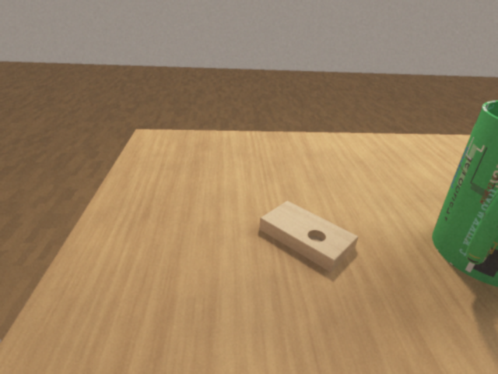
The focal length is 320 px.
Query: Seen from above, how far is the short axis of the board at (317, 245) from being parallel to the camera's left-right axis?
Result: Approximately 49°
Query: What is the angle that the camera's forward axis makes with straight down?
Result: Approximately 59°
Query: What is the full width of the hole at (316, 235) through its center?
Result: Approximately 14 millimeters
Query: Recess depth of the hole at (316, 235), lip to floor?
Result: Approximately 6 millimeters
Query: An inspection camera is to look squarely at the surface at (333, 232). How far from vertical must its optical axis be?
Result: Approximately 0°
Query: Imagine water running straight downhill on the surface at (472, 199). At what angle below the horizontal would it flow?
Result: Approximately 89°
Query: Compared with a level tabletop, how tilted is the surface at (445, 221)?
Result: Approximately 88°
